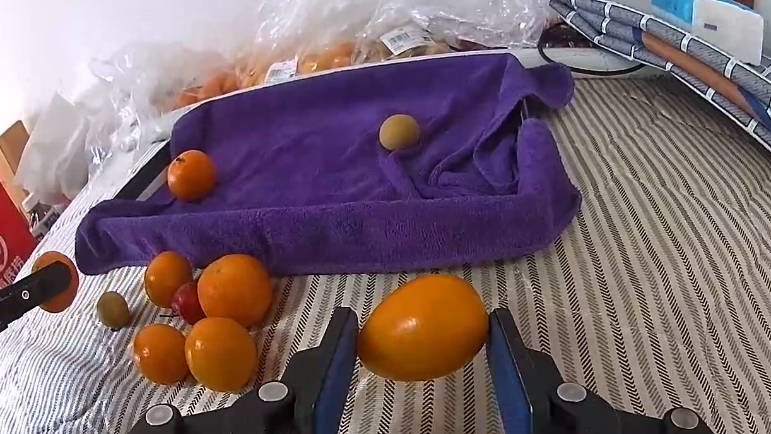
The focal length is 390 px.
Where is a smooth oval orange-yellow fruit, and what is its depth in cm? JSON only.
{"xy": [426, 326], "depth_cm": 10.3}
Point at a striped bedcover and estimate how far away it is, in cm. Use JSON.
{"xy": [700, 283], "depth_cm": 15.1}
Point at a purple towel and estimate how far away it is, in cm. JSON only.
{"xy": [311, 195], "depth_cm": 25.2}
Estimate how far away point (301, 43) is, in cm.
44.2
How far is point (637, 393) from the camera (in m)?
0.122
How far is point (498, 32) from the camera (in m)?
0.332
